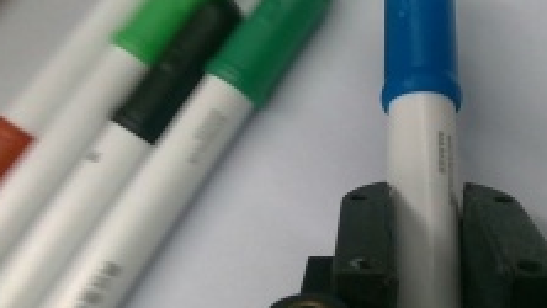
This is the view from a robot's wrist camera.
- is the spot at pixel (x=513, y=232) further away than 4.2 cm from cam
= Yes
- Please give distance of the spot at pixel (x=210, y=237) from the spot at pixel (x=57, y=20). Answer in centimetres. Number only.
= 9.9
- Could you tell me how far apart the spot at pixel (x=360, y=306) and the spot at pixel (x=513, y=232) really are (centimetres)? Number only.
= 2.6
- Tell me if the spot at pixel (x=121, y=257) is nearer to the camera than 30 cm.
= Yes
